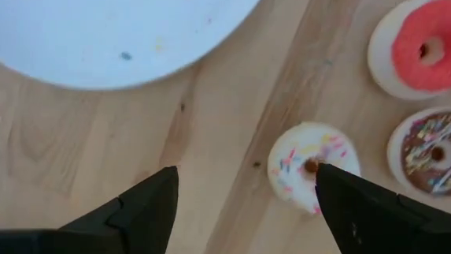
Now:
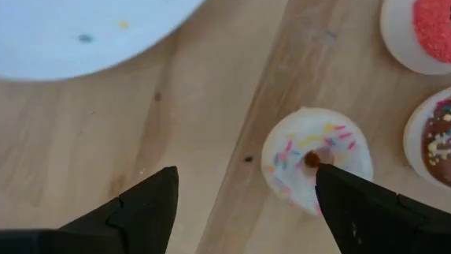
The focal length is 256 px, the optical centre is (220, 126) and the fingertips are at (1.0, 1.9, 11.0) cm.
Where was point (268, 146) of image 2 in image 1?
[274, 153]
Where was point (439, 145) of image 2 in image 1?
[414, 157]
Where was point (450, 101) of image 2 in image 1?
[423, 121]
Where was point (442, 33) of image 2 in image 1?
[415, 68]
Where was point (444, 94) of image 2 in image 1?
[418, 115]
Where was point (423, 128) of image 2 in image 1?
[401, 143]
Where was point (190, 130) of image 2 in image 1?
[208, 137]
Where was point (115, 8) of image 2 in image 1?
[152, 34]
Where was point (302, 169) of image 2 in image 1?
[303, 174]
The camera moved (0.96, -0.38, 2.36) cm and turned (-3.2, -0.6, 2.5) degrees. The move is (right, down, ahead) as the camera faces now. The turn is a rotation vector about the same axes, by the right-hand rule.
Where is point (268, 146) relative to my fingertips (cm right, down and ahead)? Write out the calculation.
In image 1: (274, 153)
Lens distortion: small
Without the rotation = (274, 153) rotated by (3.2, 0.6, -2.5) degrees = (277, 136)
Shift in y = 136 - 146 = -10 px
Pixels from centre = 136 - 126 = 10 px
Depth = (focal length · move down - pixels from centre · move ahead) / shift = (256 · (-0.38) - 10 · 2.36) / (-10) = (-97.28 - 23.6) / (-10) = -120.88 / (-10) = 12.1 cm
Right of the camera = (x - centre x) · depth / focal length = (268 - 220) · 12.1 / 256 = 2.3 cm
Down from the camera = (y - centre y) · depth / focal length = (146 - 126) · 12.1 / 256 = 0.9 cm
Offset = (right, down, depth) - fingertips = (2.3, 0.9, 12.1) - (1.0, 1.9, 11.0) = (1.3, -1.0, 1.1) cm
If I closed now, would that point be between the fingertips? maybe
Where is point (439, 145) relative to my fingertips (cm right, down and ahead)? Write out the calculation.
In image 1: (414, 157)
Lens distortion: small
Without the rotation = (414, 157) rotated by (3.2, 0.6, -2.5) degrees = (418, 134)
Shift in x = 418 - 439 = -21 px
Pixels from centre = 418 - 220 = 198 px
Depth = (focal length · move right - pixels from centre · move ahead) / shift = (256 · 0.96 - 198 · 2.36) / (-21) = (245.76 - 467.28) / (-21) = -221.52 / (-21) = 10.5 cm
Right of the camera = (x - centre x) · depth / focal length = (439 - 220) · 10.5 / 256 = 9.0 cm
Down from the camera = (y - centre y) · depth / focal length = (145 - 126) · 10.5 / 256 = 0.8 cm
Offset = (right, down, depth) - fingertips = (9.0, 0.8, 10.5) - (1.0, 1.9, 11.0) = (8.0, -1.1, -0.5) cm
If I closed now, would that point be between the fingertips? no
